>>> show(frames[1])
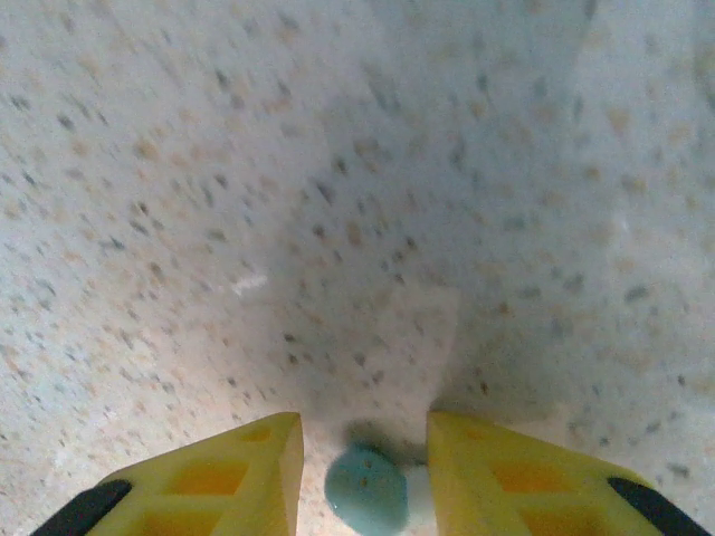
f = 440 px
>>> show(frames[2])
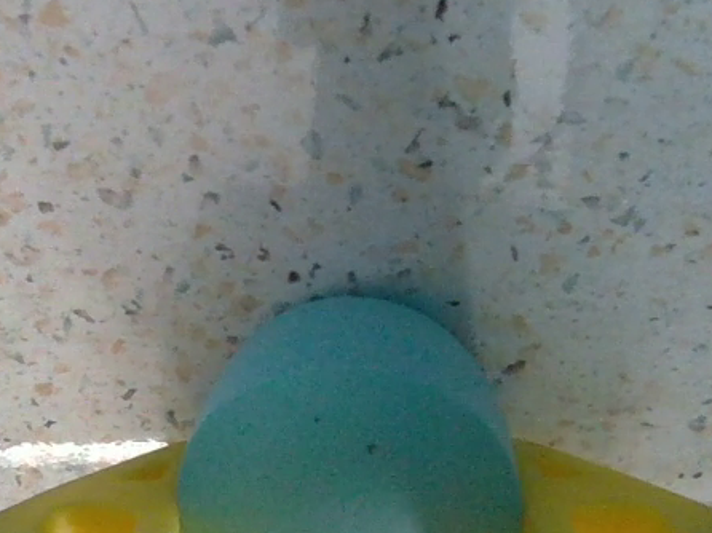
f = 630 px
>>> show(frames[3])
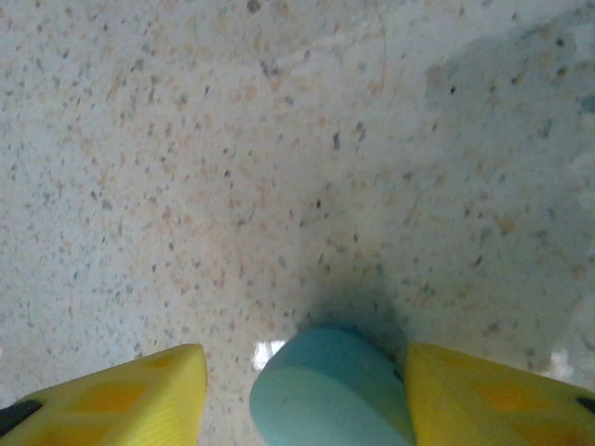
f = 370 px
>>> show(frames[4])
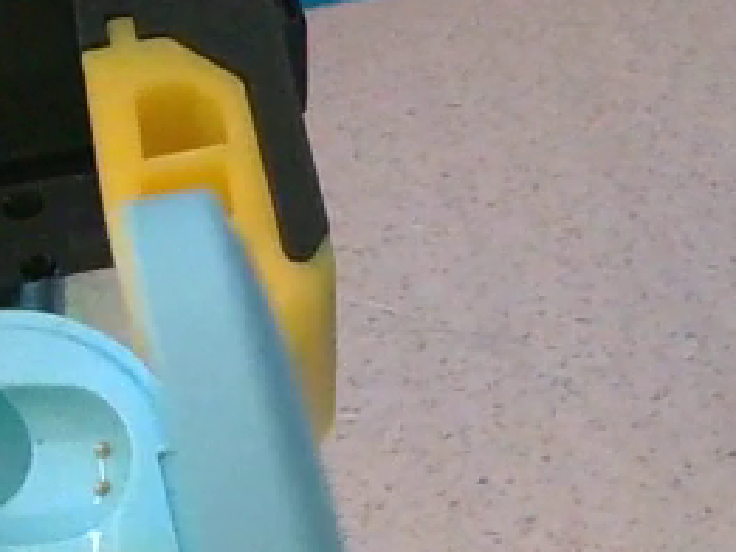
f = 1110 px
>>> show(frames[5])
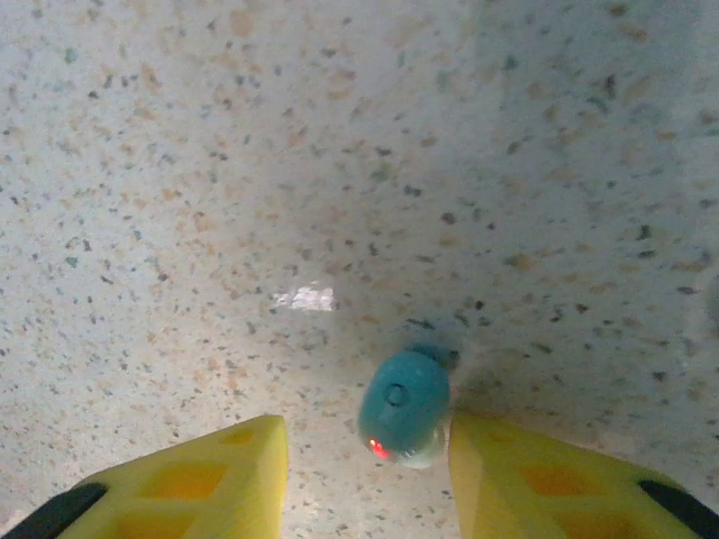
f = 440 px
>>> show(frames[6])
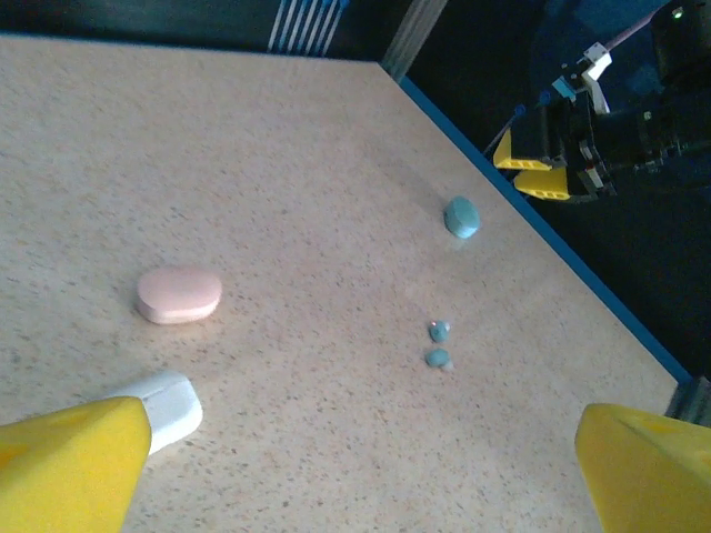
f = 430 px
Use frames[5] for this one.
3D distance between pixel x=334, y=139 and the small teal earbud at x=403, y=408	2.0 inches
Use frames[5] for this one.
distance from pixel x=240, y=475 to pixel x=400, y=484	2.3 inches
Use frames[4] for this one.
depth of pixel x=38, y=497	4.4 inches
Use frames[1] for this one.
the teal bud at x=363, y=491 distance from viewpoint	3.5 inches
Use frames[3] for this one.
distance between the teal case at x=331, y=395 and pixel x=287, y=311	1.3 inches
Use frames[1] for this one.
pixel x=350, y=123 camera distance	2.4 inches
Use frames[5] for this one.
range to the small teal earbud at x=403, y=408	3.2 inches
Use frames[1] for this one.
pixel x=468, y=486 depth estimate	2.5 inches
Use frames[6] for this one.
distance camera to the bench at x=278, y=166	19.3 inches
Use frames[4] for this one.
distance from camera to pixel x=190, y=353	3.3 inches
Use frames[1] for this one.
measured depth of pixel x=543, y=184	2.4 inches
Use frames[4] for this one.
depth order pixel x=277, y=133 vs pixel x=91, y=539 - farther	pixel x=277, y=133
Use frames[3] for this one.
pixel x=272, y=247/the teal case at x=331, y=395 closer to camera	the teal case at x=331, y=395
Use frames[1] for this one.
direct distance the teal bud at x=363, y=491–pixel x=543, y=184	2.7 inches
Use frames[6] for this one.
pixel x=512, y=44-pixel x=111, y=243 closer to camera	pixel x=111, y=243
